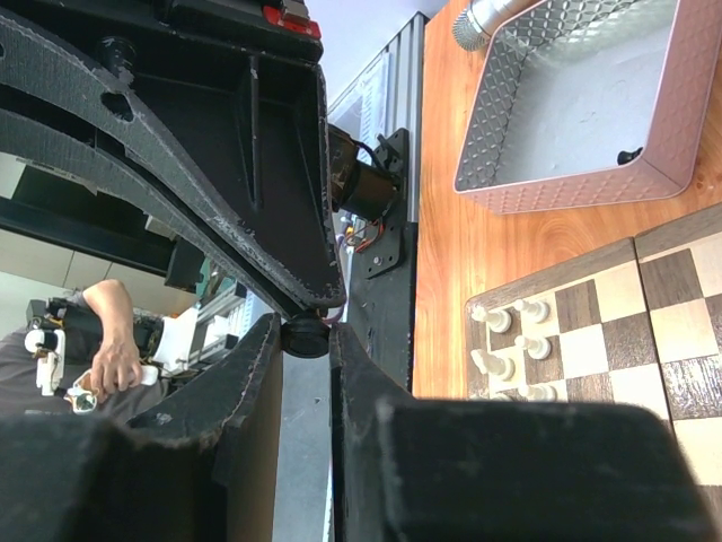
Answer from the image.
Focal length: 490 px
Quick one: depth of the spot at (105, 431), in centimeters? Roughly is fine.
3 centimeters
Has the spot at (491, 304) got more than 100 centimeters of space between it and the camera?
nope
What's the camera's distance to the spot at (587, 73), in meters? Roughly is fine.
0.41 meters
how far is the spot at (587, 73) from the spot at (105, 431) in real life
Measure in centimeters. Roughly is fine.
47 centimeters
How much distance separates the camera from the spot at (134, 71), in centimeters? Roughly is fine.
14 centimeters
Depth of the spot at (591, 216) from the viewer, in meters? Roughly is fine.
0.37 meters
